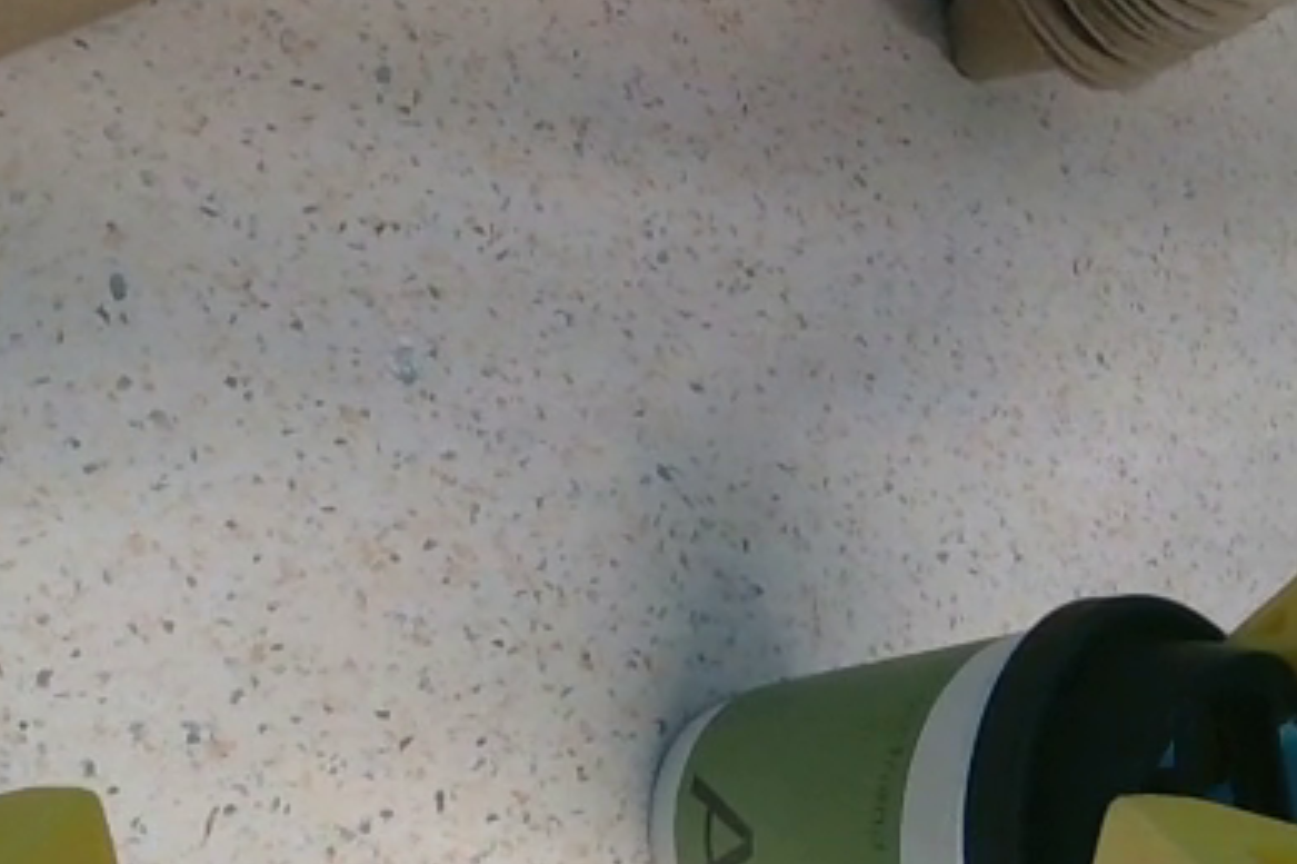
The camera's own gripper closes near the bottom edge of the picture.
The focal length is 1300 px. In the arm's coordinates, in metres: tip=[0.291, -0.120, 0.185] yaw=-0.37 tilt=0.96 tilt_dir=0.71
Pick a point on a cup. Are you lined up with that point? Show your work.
Cup: pixel (875, 832)
Going straight down, the gripper lands at: (69, 839)
Error right in the picture ≈ 0.113 m
Error up in the picture ≈ 0.003 m
Picture right, in the arm's axes = (cos(yaw), sin(yaw)) = (cos(-0.37), sin(-0.37)) = (0.932, -0.362)
Picture up, in the arm's axes = (-sin(yaw), cos(yaw)) = (0.362, 0.932)
Move = error right × picture right + error up × picture up = 0.113 × (0.932, -0.362) + 0.003 × (0.362, 0.932) = (0.106, -0.038) m
New position = tip + move = (0.291, -0.120) + (0.106, -0.038) = (0.397, -0.158) m
Length of the move = √(0.106² + (-0.038)²) = 0.113 m
Lined up (within 0.02 m)? 0.113 ≥ 0.02, so no
